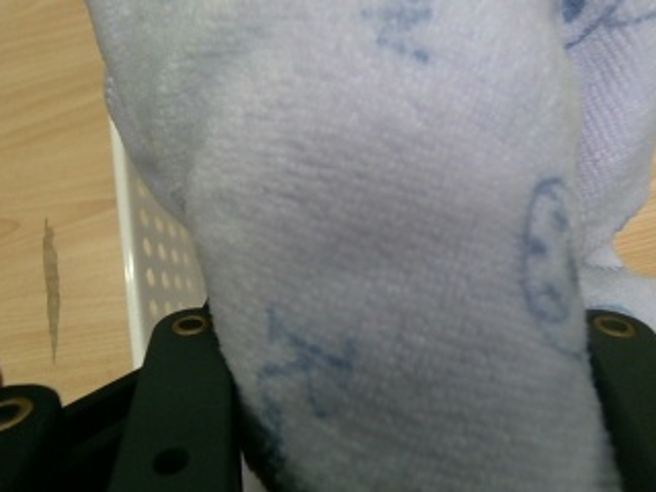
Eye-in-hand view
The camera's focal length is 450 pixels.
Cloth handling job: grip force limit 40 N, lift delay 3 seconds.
[request] If I'm looking through this camera, how far away is the perforated basket wall @ 152,259? Tell me briefly.
[reply] Around 0.223 m.
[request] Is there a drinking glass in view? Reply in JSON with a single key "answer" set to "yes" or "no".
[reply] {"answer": "no"}
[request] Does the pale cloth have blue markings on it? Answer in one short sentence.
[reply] Yes, the pale cloth has blue markings on it.
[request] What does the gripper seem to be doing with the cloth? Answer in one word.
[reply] Grasping
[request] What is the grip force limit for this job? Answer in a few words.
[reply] 40 N
